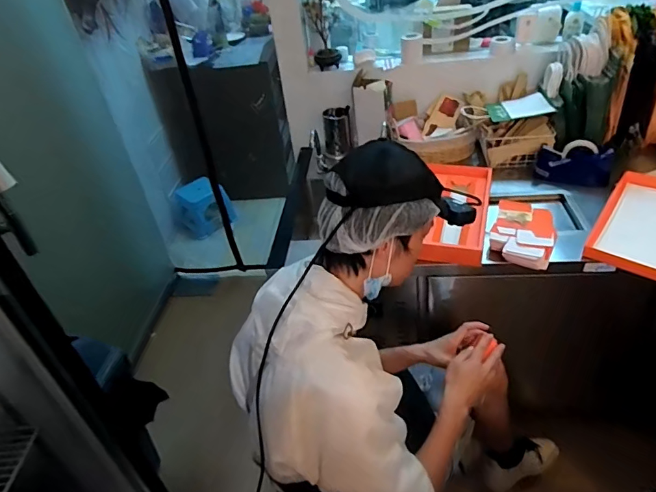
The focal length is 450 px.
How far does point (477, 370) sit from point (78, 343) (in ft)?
3.50

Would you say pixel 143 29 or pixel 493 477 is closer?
pixel 493 477

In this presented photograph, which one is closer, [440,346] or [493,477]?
[440,346]

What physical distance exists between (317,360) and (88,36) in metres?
1.83

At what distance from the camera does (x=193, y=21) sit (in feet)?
8.42

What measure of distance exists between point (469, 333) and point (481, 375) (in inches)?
4.43

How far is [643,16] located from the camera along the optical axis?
1.30 m

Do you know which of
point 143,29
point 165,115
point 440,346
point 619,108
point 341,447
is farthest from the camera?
point 165,115

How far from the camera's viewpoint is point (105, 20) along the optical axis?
6.374 feet

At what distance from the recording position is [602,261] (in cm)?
113.2

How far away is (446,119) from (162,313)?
5.339 feet

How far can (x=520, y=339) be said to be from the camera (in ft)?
5.82

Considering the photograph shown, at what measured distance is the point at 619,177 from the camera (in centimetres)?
141.5

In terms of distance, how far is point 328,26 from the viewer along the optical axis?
157.8 centimetres

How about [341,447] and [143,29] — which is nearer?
[341,447]

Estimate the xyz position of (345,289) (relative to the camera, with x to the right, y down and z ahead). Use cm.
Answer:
(3.2, 7.5, 80.5)

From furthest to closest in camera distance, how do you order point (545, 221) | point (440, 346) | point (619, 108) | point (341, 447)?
1. point (619, 108)
2. point (545, 221)
3. point (440, 346)
4. point (341, 447)

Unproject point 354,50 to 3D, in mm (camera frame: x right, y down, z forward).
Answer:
(101, -745, 1666)

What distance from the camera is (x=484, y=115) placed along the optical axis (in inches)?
59.04

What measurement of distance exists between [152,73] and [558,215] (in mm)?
2186

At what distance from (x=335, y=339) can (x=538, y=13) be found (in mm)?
1484

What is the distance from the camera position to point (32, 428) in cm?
99.6

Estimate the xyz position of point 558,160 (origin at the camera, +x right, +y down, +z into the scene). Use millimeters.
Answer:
(715, -267, 1382)
